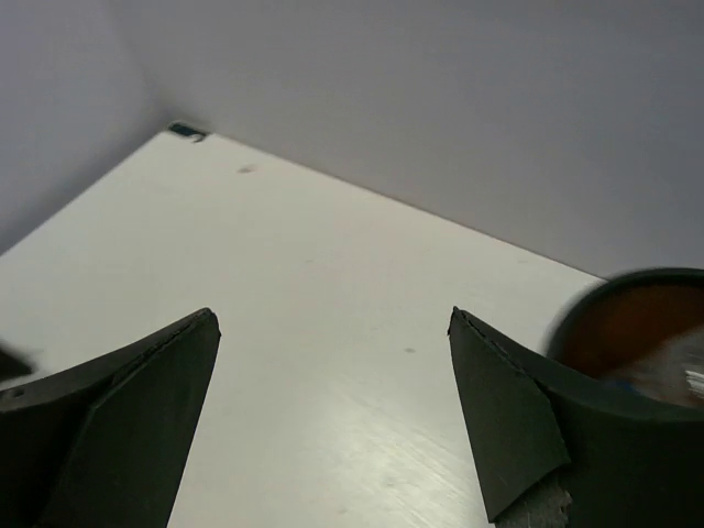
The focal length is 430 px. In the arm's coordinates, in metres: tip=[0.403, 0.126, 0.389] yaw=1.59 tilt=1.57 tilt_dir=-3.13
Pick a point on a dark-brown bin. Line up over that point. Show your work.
Dark-brown bin: at (627, 288)
Spot straight below the gripper: (394, 515)
Error right in the picture ≈ 0.174 m
Error up in the picture ≈ 0.089 m
Picture right, in the arm's axes = (cos(yaw), sin(yaw)) = (cos(1.59), sin(1.59)) = (-0.019, 1.000)
Picture up, in the arm's axes = (-sin(yaw), cos(yaw)) = (-1.000, -0.019)
Move = error right × picture right + error up × picture up = 0.174 × (-0.019, 1.000) + 0.089 × (-1.000, -0.019) = (-0.092, 0.172) m
Target = tip + move = (0.403, 0.126) + (-0.092, 0.172) = (0.311, 0.298) m
Length of the move = √((-0.092)² + 0.172²) = 0.195 m
Lined up to begin with (within 0.02 m)? 0.195 ≥ 0.02, so no
